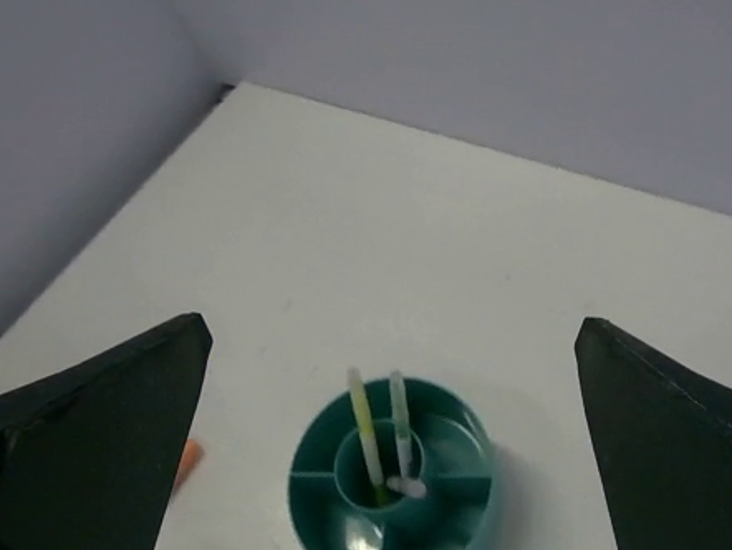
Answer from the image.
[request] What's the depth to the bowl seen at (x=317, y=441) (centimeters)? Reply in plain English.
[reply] About 49.7 cm.
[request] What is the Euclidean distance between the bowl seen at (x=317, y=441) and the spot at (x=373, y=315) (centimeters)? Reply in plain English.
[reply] Approximately 17.5 cm.
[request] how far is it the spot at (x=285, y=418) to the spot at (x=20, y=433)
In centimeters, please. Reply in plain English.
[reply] They're about 53.6 cm apart.
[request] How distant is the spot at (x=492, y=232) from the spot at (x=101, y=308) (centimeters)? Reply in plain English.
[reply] Somewhere around 44.2 cm.
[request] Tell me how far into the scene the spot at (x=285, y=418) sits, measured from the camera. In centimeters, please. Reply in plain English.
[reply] The spot at (x=285, y=418) sits about 60.9 cm away.
